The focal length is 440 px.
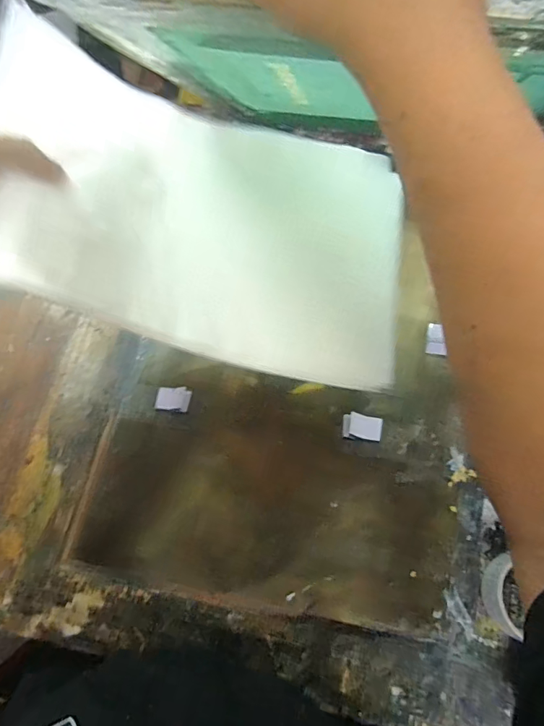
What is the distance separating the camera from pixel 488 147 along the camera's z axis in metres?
0.171

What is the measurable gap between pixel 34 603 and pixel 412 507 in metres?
0.413

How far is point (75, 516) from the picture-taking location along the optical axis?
0.486 meters

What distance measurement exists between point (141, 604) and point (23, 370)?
0.323m

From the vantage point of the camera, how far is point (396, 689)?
396mm

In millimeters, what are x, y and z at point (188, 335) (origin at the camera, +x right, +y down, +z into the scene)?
(-76, -24, 408)

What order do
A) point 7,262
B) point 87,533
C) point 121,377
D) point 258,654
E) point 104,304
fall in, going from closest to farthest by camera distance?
point 7,262 → point 104,304 → point 258,654 → point 87,533 → point 121,377

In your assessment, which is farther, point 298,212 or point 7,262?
point 298,212

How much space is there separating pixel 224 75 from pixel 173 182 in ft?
0.332

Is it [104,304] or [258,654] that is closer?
[104,304]

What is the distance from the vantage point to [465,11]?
0.178 metres

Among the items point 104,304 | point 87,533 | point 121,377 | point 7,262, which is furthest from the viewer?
point 121,377

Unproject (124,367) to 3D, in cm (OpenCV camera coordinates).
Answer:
(-18.3, 0.7, 55.6)

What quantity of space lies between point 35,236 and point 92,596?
1.174 ft

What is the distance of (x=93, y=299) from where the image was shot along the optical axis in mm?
358

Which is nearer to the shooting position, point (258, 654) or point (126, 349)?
point (258, 654)

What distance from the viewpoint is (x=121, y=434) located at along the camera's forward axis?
20.97 inches

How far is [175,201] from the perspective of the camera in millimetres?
440

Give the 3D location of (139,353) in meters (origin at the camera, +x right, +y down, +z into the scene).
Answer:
(-0.166, -0.011, 0.564)

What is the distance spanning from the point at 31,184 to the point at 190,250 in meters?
0.136

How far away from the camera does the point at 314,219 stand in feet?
1.616

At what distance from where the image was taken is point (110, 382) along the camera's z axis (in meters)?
0.549

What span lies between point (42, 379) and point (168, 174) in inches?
11.70
